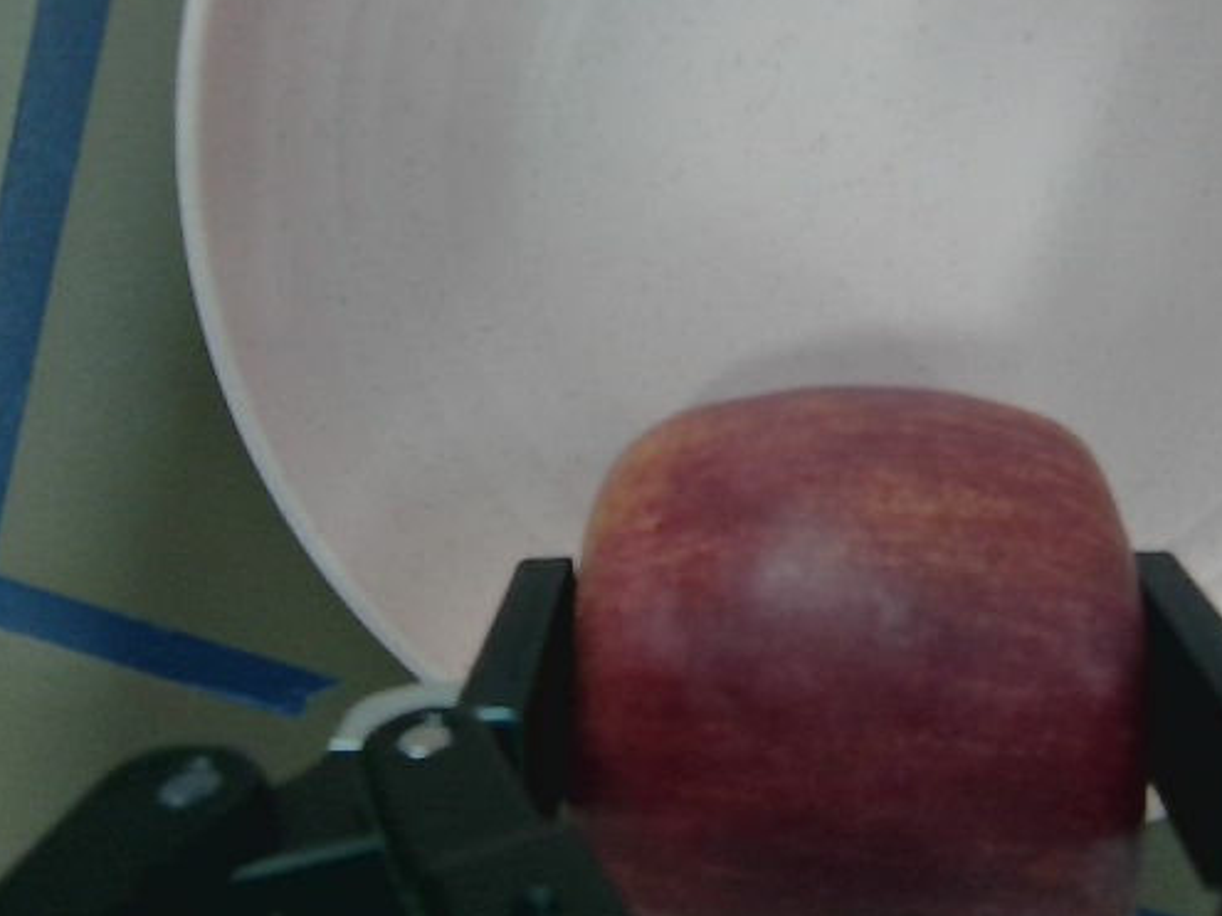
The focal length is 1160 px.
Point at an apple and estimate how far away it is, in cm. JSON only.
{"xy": [865, 638], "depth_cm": 12.3}
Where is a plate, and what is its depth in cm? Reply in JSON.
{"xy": [633, 82], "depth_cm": 16.4}
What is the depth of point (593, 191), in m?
0.168
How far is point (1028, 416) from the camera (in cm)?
14.6
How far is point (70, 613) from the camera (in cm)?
19.1
